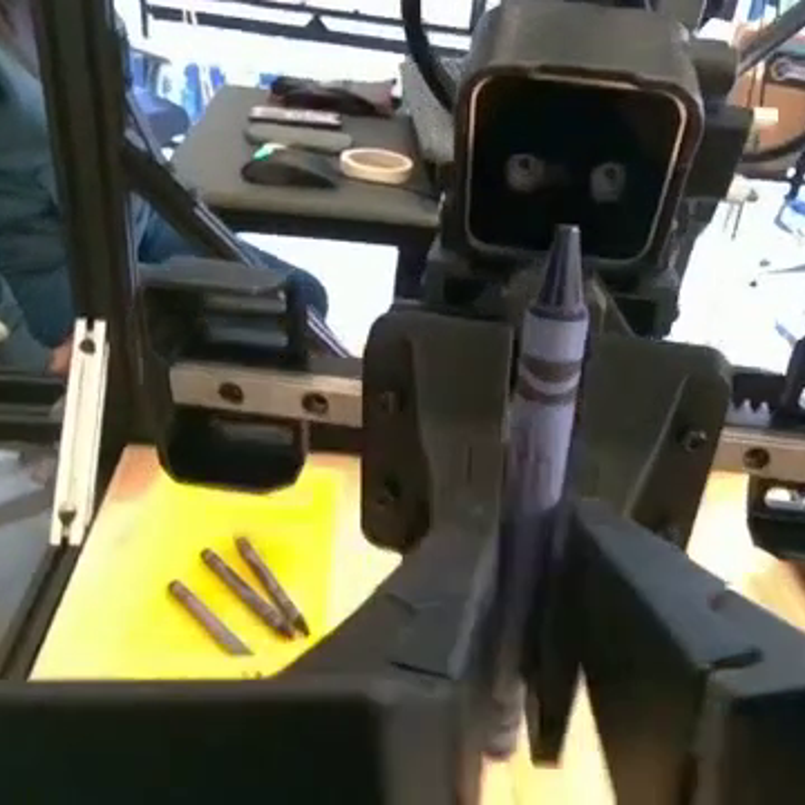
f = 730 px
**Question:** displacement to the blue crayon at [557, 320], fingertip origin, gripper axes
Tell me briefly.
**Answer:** 0.0cm right, 3.3cm up and 0.7cm back, gripper frame.

